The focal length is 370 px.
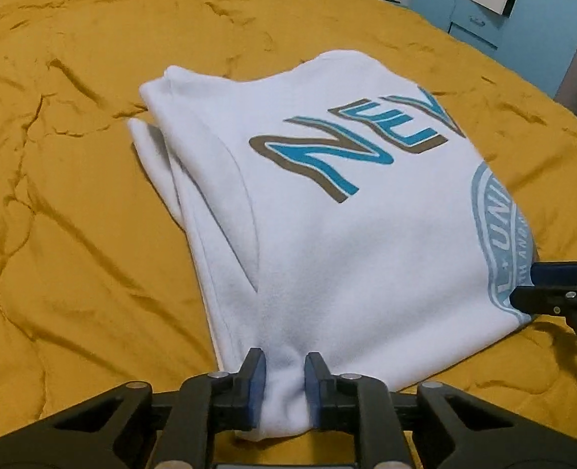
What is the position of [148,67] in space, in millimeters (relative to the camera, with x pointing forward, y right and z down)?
(399, -165, -204)

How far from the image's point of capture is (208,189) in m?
0.191

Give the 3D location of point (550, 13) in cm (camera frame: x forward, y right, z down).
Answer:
(120.1, 120.7, -107.8)

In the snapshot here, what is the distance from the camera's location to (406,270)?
0.606 feet

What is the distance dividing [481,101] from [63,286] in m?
0.544

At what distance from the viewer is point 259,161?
0.691 ft

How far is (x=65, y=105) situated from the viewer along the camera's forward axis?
317 millimetres

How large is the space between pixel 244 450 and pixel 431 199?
0.176m

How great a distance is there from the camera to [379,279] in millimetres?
178

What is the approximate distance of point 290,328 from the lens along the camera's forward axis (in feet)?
0.495

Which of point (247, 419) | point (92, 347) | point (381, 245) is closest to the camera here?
point (247, 419)

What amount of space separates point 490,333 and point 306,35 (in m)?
0.526

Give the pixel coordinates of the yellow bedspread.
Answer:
(31,189)

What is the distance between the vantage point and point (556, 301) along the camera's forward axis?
0.598 feet

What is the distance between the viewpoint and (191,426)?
0.239 feet

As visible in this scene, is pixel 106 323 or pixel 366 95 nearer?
pixel 106 323

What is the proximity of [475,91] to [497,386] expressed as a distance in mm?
470

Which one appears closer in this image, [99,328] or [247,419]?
[247,419]

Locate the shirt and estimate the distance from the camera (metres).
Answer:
(332, 239), 0.180 metres
